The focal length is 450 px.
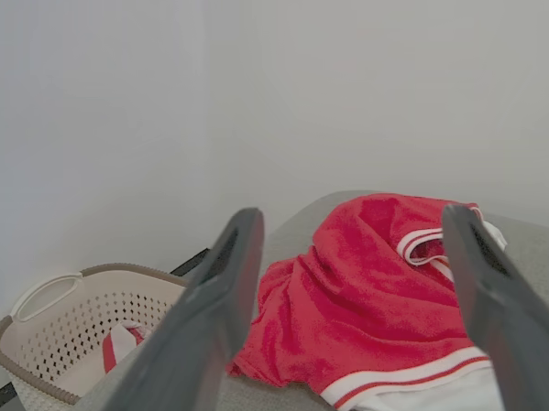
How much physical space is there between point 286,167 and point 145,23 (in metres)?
0.35

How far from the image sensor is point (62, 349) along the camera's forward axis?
781 millimetres

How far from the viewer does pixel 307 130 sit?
2.587 feet

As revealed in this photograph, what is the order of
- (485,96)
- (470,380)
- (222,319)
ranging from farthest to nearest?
(485,96) → (470,380) → (222,319)

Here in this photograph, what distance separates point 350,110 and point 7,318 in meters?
0.59

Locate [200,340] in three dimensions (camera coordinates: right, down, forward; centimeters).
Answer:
(-1.1, 2.0, 7.4)

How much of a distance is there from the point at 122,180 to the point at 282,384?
627mm

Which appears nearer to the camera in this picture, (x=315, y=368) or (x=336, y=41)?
(x=315, y=368)

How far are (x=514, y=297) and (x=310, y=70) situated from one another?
715 millimetres

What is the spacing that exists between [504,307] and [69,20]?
2.455ft

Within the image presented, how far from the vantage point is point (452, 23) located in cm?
59.1

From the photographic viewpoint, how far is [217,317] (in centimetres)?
7.8

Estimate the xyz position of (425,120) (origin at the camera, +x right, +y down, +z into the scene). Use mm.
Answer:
(235, -131, 668)

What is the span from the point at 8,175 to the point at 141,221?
27.0 centimetres

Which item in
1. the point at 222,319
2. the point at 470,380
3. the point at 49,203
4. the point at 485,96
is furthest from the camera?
the point at 49,203

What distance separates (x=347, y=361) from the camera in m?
0.28

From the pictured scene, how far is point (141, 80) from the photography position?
2.643 ft

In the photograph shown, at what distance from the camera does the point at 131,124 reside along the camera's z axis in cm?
82.1

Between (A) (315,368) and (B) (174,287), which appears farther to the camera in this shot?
(B) (174,287)

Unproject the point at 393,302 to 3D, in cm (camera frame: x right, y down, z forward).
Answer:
(8.2, 6.7, 30.9)

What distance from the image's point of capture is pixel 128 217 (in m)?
0.89

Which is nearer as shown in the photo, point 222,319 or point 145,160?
point 222,319

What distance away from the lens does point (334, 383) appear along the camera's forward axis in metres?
0.28
